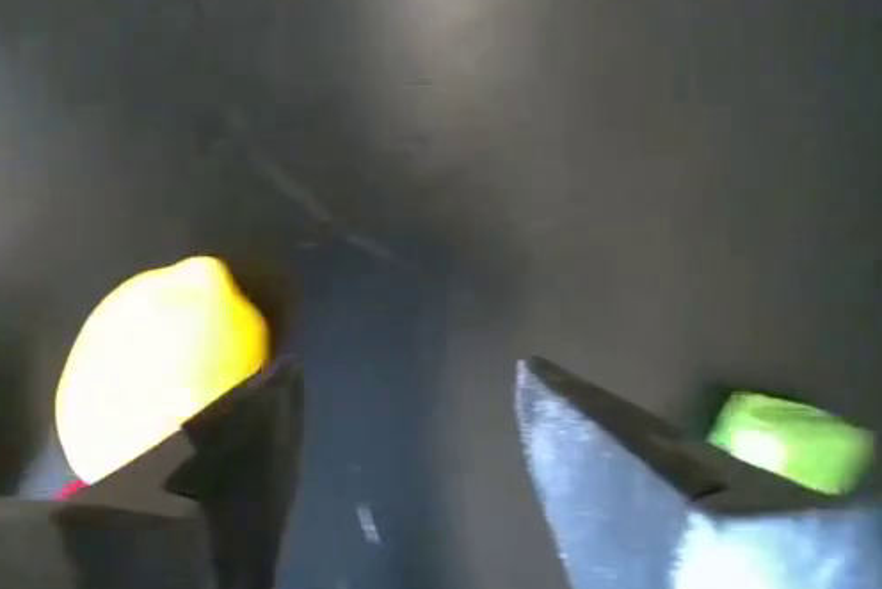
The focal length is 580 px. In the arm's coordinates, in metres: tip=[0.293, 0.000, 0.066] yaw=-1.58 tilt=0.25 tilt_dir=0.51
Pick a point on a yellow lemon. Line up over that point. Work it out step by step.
Yellow lemon: at (157, 374)
Where the gripper would land: (427, 315)
Offset right in the picture ~ -0.069 m
Offset up in the picture ~ -0.009 m
Picture right, in the arm's axes = (cos(yaw), sin(yaw)) = (cos(-1.58), sin(-1.58)) = (-0.009, -1.000)
Picture up, in the arm's axes = (-sin(yaw), cos(yaw)) = (1.000, -0.009)
Move = offset right * picture right + offset up * picture up = -0.069 * (-0.009, -1.000) + (-0.009) * (1.000, -0.009) = (-0.008, 0.069) m
Target = tip + move = (0.293, 0.000) + (-0.008, 0.069) = (0.285, 0.069) m
Distance to move = sqrt((-0.008)**2 + 0.069**2) = 0.069 m
Lined up already (within 0.02 m)? 0.069 >= 0.02, so no
